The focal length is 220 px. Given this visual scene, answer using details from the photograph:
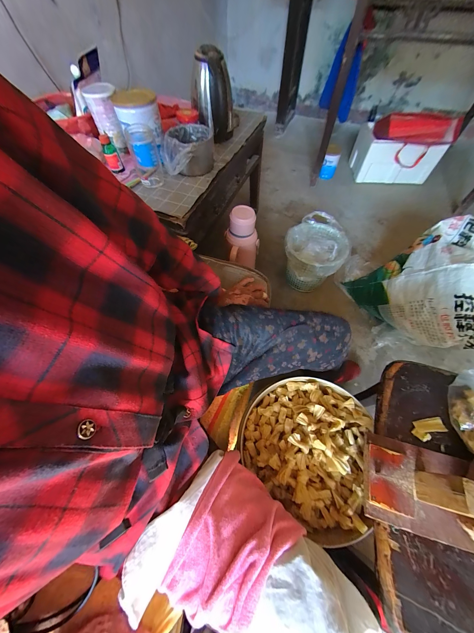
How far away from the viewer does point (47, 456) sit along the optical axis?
160mm

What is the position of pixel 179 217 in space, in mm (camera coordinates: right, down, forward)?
(-164, -283, 634)

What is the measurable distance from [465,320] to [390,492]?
0.564m

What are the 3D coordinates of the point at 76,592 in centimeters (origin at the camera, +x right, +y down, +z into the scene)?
(-23.5, 40.2, 32.4)

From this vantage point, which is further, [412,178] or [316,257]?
[412,178]

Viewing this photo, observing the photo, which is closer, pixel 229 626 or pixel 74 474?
pixel 74 474

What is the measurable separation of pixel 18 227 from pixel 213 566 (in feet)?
1.436

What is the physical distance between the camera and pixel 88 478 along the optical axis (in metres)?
0.207

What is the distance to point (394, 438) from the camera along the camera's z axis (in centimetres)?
39.3

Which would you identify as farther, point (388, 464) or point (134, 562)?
point (388, 464)

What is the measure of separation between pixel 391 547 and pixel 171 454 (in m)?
0.351

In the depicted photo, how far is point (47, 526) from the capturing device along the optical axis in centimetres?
17.8

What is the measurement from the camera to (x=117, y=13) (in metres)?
1.081

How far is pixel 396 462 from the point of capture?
0.361m

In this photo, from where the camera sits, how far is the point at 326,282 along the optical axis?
3.541 ft

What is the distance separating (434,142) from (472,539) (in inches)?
71.56

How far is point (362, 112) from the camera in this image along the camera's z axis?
190.2 centimetres

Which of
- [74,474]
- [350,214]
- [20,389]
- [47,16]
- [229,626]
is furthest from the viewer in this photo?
[350,214]

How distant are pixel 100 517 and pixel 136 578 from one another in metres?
0.145

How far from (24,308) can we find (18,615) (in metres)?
0.470

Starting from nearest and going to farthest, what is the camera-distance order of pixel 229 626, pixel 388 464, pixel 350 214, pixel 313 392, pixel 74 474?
pixel 74 474
pixel 229 626
pixel 388 464
pixel 313 392
pixel 350 214

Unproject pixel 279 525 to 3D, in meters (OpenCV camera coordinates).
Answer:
(0.066, 0.321, 0.341)

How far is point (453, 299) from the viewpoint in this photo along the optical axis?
65.2cm
